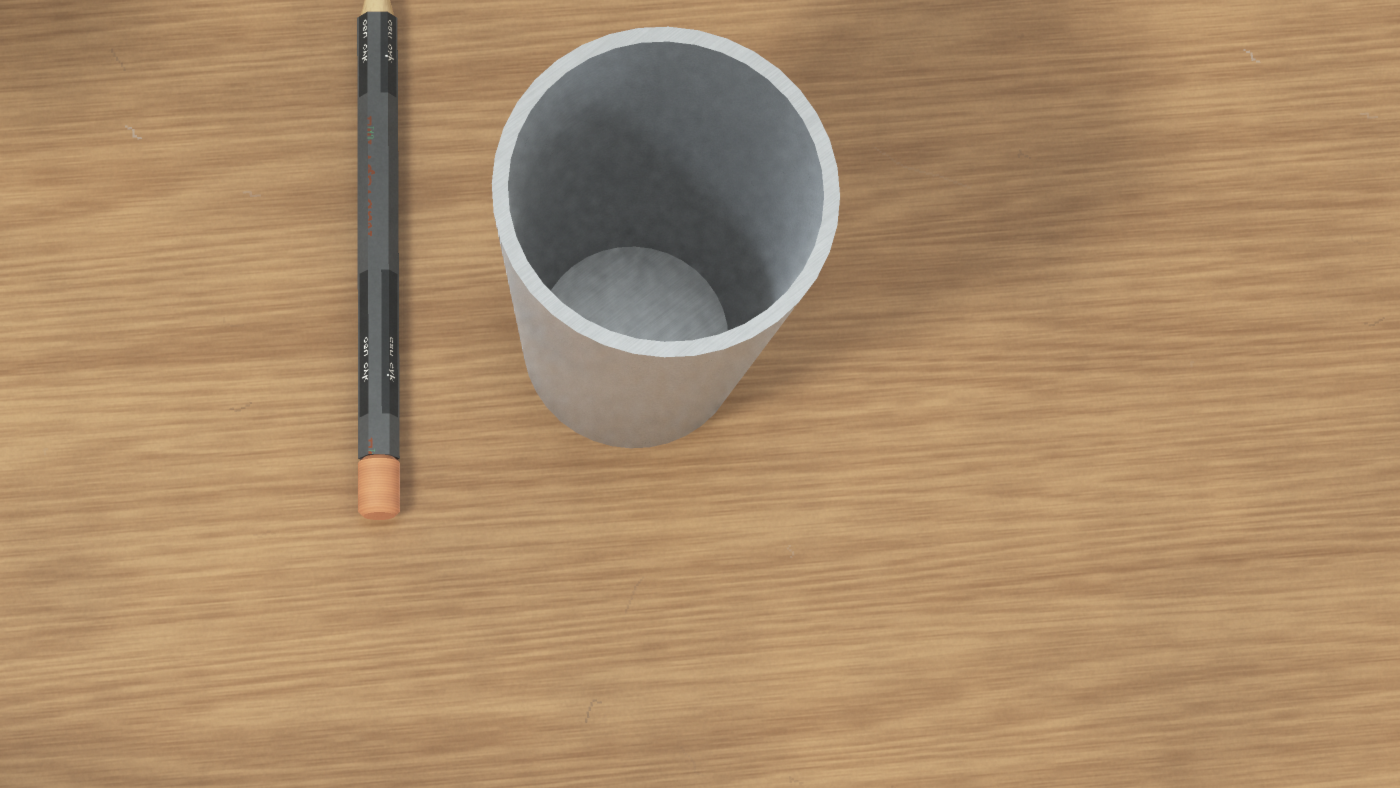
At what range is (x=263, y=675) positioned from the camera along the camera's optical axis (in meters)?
0.87

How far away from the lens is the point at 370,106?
0.90 m

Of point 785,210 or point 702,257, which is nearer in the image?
point 785,210

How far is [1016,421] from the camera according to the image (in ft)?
2.96

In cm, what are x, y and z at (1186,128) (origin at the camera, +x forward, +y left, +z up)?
(92.4, -10.4, 5.7)

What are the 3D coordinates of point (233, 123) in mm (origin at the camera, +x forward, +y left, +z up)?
(907, 98, 57)

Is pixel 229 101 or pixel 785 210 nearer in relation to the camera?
pixel 785 210

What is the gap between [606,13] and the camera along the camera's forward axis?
921 millimetres

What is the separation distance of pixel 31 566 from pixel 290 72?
0.392 feet

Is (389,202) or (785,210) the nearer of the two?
(785,210)

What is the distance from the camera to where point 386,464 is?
88.0cm

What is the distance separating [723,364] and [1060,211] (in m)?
0.13

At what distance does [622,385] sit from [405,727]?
0.309ft

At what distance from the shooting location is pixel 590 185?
0.87 m

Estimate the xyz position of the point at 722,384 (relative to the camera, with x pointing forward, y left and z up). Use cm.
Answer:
(84.5, -0.4, 0.2)

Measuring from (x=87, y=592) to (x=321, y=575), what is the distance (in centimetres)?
4.8

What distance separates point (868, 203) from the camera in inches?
35.96

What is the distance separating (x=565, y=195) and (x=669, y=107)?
3.5 centimetres

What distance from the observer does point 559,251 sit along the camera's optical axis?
886 millimetres

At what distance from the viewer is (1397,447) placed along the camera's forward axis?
0.91m

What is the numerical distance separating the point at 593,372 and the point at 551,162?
0.04 metres
